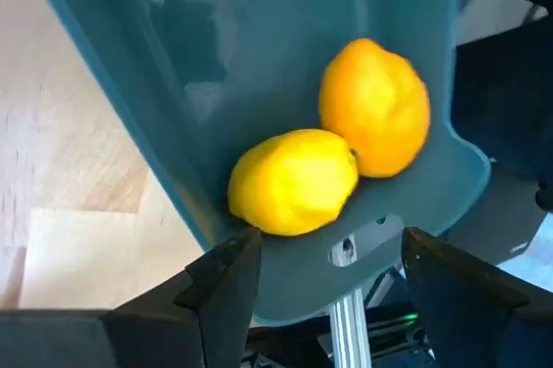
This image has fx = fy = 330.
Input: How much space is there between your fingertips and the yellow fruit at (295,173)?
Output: ~1.9 inches.
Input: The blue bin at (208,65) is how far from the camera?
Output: ~6.1 inches.
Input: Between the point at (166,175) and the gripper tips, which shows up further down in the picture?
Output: The gripper tips.
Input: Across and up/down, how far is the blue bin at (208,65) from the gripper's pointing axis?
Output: Left 2.2 inches, up 2.2 inches.
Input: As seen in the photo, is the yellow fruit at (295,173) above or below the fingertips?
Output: Above.
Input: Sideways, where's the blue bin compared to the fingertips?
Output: Left 2.2 inches.
